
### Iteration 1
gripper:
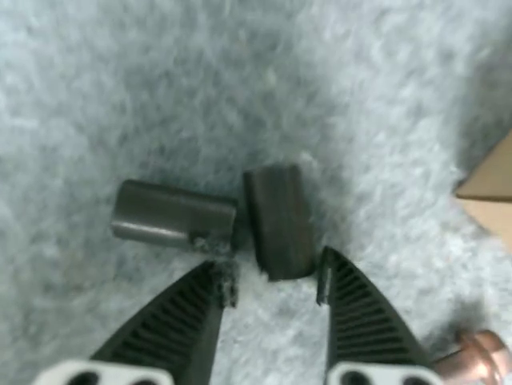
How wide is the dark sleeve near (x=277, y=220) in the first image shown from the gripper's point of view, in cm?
1.8 cm

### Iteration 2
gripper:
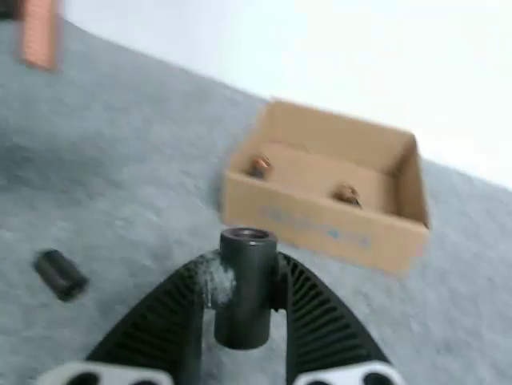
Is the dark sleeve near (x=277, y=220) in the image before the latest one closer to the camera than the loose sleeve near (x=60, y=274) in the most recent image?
Yes
